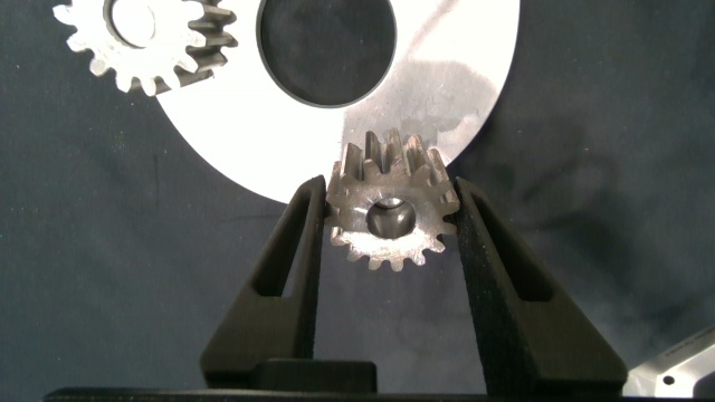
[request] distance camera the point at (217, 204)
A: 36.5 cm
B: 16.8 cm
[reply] B: 16.8 cm
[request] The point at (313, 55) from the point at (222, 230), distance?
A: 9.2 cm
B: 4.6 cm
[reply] A: 9.2 cm
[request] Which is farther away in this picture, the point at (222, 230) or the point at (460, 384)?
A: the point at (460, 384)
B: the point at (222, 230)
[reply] A: the point at (460, 384)
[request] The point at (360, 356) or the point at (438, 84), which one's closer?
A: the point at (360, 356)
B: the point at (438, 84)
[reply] B: the point at (438, 84)
